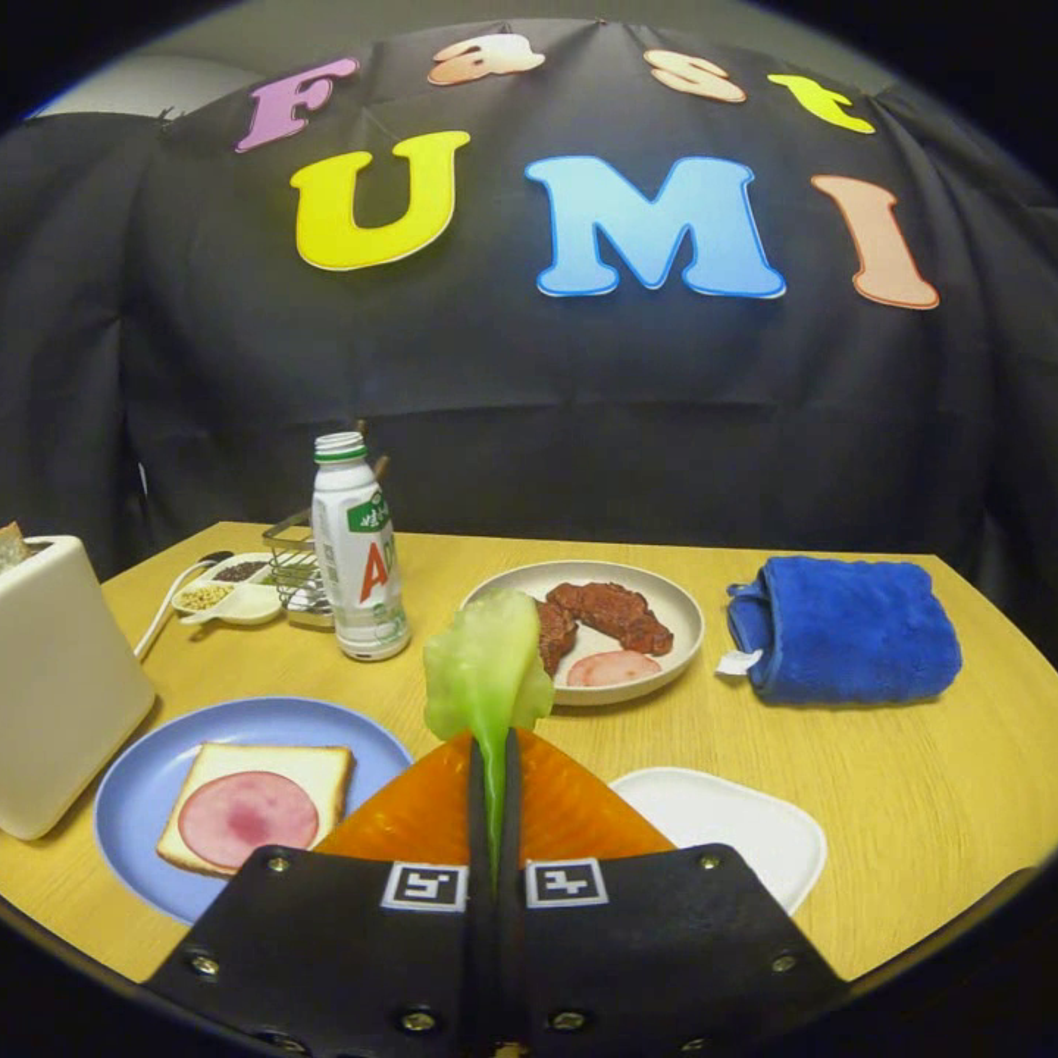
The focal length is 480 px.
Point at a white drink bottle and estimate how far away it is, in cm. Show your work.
Location: (359, 550)
Edge pixels: (316, 553), (394, 540)
Size in pixels = sqrt((394 - 316)**2 + (553 - 540)**2) = 79 px
Physical size ~ 6.5 cm
Distance = focal length * physical size / size in pixels = 480 * 6.5 / 79 = 39.5 cm
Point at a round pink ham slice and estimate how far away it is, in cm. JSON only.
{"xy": [250, 817], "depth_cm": 19.0}
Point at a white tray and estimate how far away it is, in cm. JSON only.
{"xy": [728, 829], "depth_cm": 19.5}
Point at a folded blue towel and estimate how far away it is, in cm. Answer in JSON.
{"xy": [841, 628], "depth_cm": 28.9}
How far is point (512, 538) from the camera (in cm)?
75.5
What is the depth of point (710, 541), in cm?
68.6
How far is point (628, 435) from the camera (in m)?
0.656
